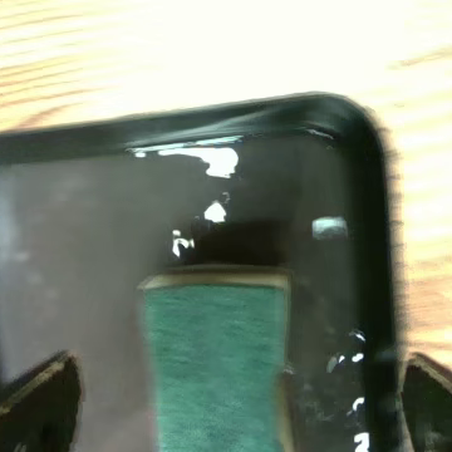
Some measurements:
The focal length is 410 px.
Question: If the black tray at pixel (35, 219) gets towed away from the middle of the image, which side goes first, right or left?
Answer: left

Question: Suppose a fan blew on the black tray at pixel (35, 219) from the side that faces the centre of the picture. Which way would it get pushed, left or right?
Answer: left

